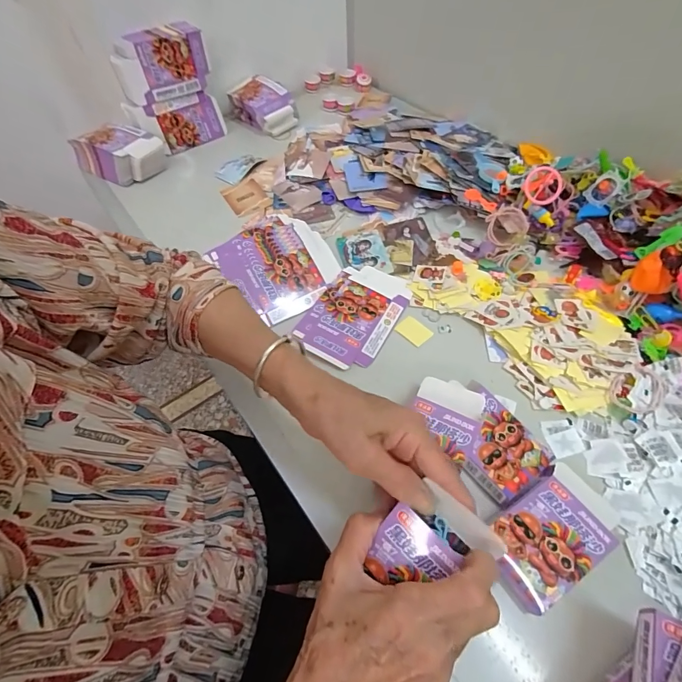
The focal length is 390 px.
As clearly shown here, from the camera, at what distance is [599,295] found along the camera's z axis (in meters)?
0.477

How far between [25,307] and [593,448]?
0.469 metres

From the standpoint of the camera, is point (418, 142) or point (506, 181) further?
point (418, 142)

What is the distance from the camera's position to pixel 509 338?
0.443 m

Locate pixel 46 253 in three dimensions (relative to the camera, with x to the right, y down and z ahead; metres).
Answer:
(-0.183, -0.054, 0.240)

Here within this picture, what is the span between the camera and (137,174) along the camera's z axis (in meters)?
0.652

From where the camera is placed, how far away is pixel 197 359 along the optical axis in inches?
48.31

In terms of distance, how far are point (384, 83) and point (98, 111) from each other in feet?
1.995

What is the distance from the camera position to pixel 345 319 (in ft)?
1.535

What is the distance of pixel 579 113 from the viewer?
0.662 m

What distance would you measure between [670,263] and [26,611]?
0.618 m

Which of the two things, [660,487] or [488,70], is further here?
[488,70]

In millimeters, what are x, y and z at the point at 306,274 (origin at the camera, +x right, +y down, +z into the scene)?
(-45, -86, 502)

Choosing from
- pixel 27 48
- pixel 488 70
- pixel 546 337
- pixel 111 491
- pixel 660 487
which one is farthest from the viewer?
pixel 27 48

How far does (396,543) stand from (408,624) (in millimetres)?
50

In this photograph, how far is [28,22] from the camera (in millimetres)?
691

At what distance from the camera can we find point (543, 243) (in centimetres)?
54.2

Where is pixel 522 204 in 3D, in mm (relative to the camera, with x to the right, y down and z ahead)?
(261, -195, 552)

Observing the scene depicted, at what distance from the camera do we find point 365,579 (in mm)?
246

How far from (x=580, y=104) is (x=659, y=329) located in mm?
435

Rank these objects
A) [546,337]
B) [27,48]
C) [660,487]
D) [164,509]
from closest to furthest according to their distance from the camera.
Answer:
[164,509] → [660,487] → [546,337] → [27,48]

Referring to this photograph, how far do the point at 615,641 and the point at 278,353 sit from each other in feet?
1.113

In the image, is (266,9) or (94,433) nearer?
(94,433)
